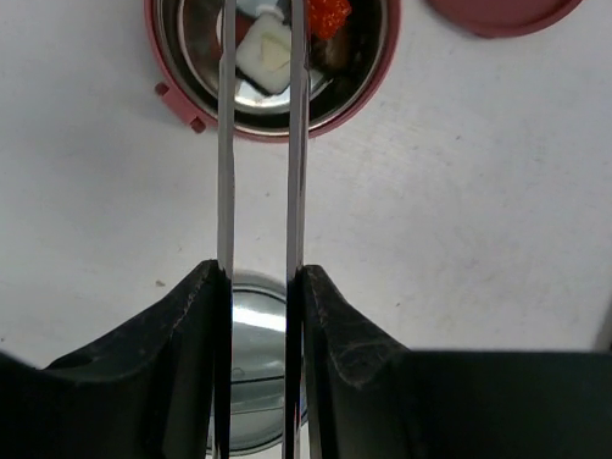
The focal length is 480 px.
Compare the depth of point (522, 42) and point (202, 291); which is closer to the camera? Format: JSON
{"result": "point (202, 291)"}
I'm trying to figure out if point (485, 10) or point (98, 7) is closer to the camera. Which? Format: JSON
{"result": "point (98, 7)"}
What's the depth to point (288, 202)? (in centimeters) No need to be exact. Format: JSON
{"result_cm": 35}
